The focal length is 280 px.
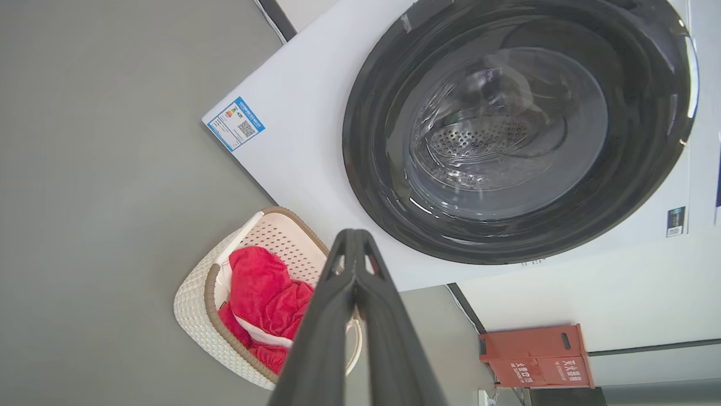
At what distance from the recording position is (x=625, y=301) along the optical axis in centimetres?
144.9

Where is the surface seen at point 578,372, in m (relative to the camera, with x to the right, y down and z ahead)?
(1.334, 1.036, 1.627)

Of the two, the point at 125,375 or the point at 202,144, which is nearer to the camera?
the point at 125,375

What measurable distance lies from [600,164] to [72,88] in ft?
2.752

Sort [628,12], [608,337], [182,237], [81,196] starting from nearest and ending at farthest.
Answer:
[628,12] → [81,196] → [182,237] → [608,337]

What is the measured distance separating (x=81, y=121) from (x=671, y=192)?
0.961m

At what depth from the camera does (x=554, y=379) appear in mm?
1711

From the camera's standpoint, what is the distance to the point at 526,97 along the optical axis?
0.441 m

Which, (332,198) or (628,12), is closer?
(628,12)

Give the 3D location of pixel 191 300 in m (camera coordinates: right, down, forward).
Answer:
(-0.229, 0.133, 0.375)

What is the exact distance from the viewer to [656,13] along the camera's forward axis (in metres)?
0.311

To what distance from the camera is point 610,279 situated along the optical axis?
138.9 cm

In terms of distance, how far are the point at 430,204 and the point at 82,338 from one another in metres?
0.573

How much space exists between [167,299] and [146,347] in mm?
72

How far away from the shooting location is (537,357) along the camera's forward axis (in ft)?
5.428

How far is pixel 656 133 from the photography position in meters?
0.381

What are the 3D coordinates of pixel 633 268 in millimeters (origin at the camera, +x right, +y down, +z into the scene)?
(1289, 306, 1276)

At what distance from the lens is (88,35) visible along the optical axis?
47.6 centimetres

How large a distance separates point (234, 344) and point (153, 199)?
300 millimetres

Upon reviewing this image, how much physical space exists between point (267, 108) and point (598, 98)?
1.721ft

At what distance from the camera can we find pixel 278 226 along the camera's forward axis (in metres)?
0.533

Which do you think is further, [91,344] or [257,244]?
[257,244]

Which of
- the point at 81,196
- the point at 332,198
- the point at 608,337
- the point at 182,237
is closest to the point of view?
the point at 81,196
